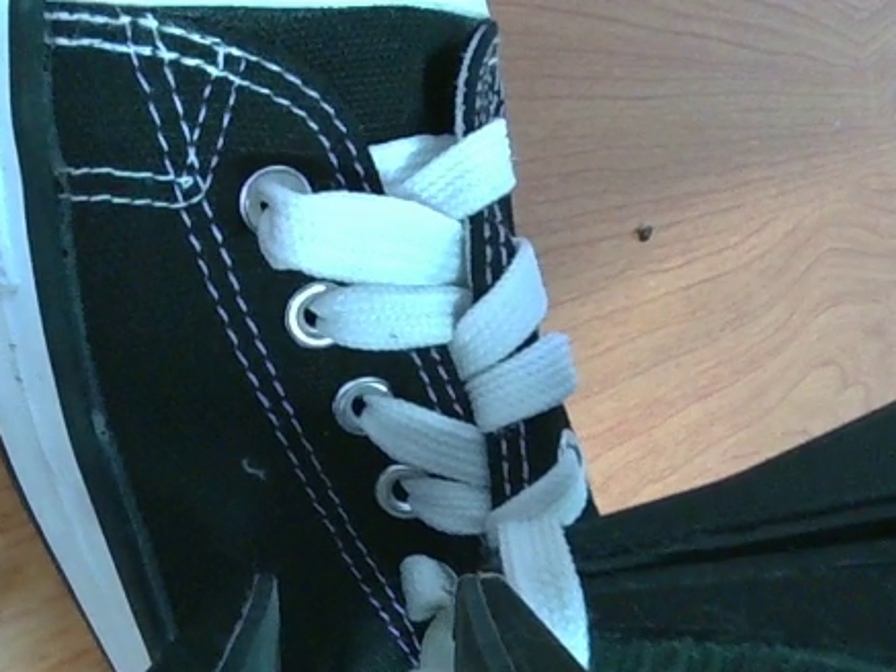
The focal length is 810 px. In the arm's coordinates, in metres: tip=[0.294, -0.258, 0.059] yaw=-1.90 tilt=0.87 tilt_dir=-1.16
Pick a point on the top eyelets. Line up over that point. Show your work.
Top eyelets: pixel (398, 492)
Spot straight below the gripper: (278, 600)
Gap right in the image ≈ 0.020 m
Gap up in the image ≈ 0.014 m
Image right, in the arm's axes = (cos(yaw), sin(yaw)) = (cos(-1.90), sin(-1.90)) = (-0.323, -0.946)
Image up, in the arm's axes = (-sin(yaw), cos(yaw)) = (0.946, -0.323)
Move = gap right × image right + gap up × image up = 0.020 × (-0.323, -0.946) + 0.014 × (0.946, -0.323) = (0.007, -0.023) m
Goal = tip + move = (0.294, -0.258) + (0.007, -0.023) = (0.301, -0.281) m
Length of the move = √(0.007² + (-0.023)²) = 0.024 m
Lined up already (within 0.02 m)? 0.024 ≥ 0.02, so no
